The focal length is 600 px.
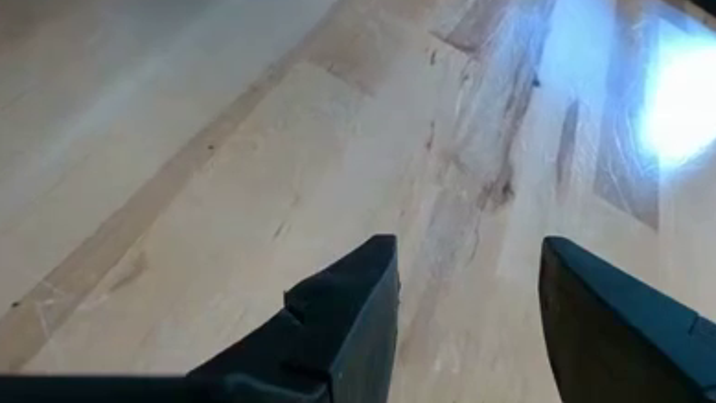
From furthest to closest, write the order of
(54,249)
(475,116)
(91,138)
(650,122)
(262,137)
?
(650,122) > (475,116) > (262,137) > (91,138) > (54,249)

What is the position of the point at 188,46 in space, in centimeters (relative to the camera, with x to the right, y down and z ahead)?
(-8.1, -7.5, 28.9)

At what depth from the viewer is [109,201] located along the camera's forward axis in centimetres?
22.9

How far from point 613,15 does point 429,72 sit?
0.778ft

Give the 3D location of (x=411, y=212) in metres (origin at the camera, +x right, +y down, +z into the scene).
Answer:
(0.025, 0.005, 0.277)

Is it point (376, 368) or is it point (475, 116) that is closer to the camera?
point (376, 368)

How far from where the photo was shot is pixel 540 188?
0.318 meters

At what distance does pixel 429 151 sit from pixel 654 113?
0.686ft

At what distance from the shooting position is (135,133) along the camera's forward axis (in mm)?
250

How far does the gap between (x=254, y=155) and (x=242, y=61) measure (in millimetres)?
59

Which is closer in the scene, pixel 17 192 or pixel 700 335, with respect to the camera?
pixel 700 335

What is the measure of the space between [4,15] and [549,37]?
0.335m

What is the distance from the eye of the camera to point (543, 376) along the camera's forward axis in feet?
0.819

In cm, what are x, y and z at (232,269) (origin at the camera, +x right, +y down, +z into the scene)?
(-4.7, 2.5, 23.0)

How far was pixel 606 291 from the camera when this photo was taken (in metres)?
0.080

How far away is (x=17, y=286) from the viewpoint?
20.1cm

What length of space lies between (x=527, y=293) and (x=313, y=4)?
20.0 cm

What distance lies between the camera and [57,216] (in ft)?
0.718

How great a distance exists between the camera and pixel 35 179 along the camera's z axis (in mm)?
224

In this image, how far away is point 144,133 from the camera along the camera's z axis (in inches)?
9.90

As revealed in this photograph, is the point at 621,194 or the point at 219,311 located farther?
the point at 621,194

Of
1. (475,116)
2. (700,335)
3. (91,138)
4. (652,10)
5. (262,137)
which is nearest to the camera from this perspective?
(700,335)

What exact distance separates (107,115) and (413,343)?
15.5 cm
